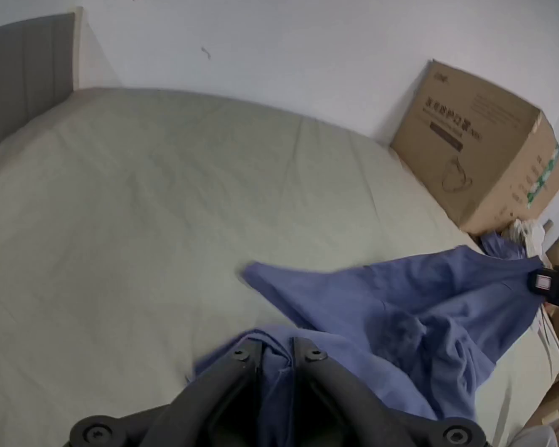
* **range to the point at 339,85:** 35.3 inches.
* **the point at 245,381 camera range:** 2.8 inches.
* **camera range to the point at 258,165:** 20.2 inches.
* **measured depth of the point at 235,126:** 25.3 inches.
